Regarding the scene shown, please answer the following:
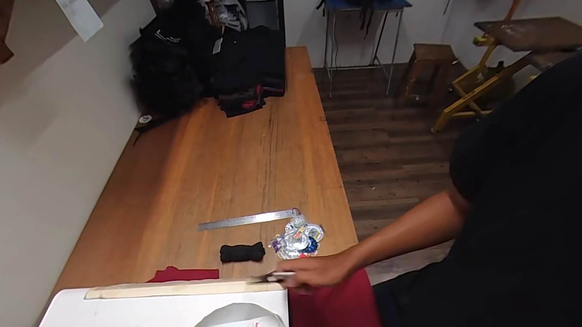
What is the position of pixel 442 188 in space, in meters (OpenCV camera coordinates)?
(1.152, 0.191, 1.879)

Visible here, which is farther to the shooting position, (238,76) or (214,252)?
(238,76)

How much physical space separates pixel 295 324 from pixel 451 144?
7.362ft

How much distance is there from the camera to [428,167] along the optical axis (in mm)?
2004

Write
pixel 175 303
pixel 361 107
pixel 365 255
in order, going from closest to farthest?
pixel 365 255
pixel 175 303
pixel 361 107

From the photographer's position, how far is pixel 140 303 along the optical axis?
0.520 meters

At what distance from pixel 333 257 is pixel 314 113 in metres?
0.842

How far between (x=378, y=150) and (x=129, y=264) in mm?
1925

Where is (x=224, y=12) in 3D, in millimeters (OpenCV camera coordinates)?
(-494, -1127, 1838)

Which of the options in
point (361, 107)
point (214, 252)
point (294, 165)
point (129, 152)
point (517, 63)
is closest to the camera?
point (214, 252)

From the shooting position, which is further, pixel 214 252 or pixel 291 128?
pixel 291 128

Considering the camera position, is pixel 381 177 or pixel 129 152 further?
pixel 381 177

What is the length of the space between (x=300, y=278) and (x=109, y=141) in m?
1.007

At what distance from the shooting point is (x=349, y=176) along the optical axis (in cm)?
191.8

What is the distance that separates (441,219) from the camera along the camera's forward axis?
17.18 inches

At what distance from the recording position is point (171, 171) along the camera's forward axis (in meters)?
1.000

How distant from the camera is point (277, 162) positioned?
0.978 metres

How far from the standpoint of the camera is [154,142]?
1137 millimetres

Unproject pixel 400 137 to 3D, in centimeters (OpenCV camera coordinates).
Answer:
(103.2, -24.7, 232.4)

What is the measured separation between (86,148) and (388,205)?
173.9cm

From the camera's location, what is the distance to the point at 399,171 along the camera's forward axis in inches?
79.20

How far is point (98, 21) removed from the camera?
548 mm

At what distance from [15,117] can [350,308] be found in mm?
1146
